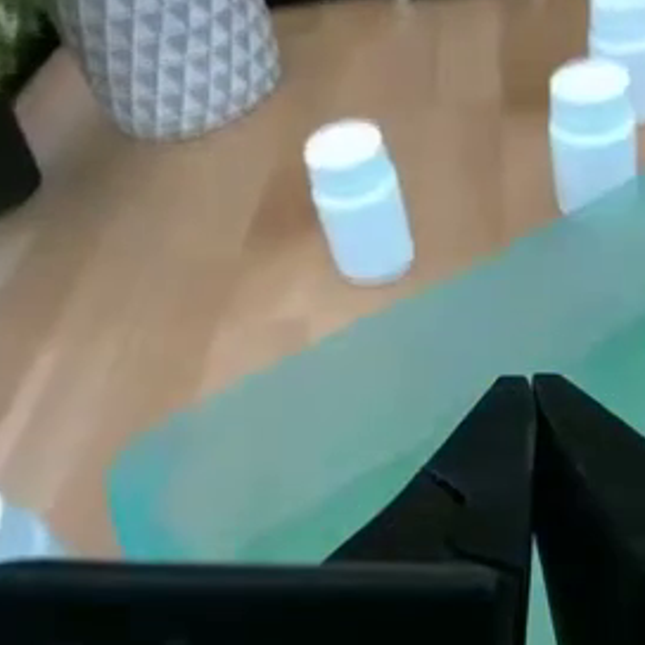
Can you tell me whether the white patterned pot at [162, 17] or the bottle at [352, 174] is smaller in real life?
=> bottle
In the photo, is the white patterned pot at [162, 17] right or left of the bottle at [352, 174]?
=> left
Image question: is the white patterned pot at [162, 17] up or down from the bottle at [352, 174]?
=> up
